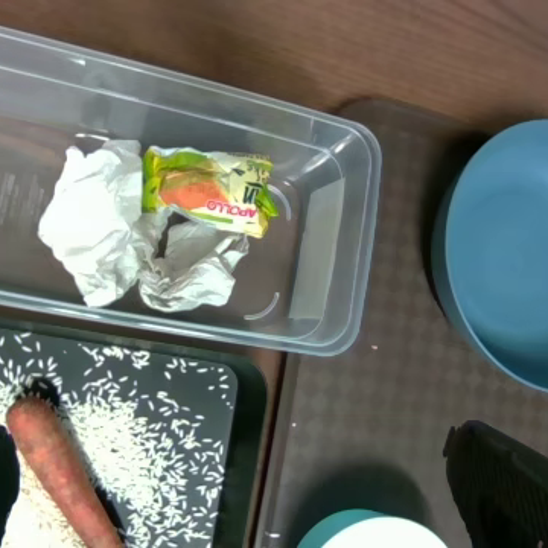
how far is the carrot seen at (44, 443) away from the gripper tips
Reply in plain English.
Measured from the fingertips, the carrot seen at (44, 443) is 0.24 m away.
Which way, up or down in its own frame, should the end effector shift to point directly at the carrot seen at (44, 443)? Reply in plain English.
In gripper coordinates, the vertical direction toward the carrot seen at (44, 443) is down.
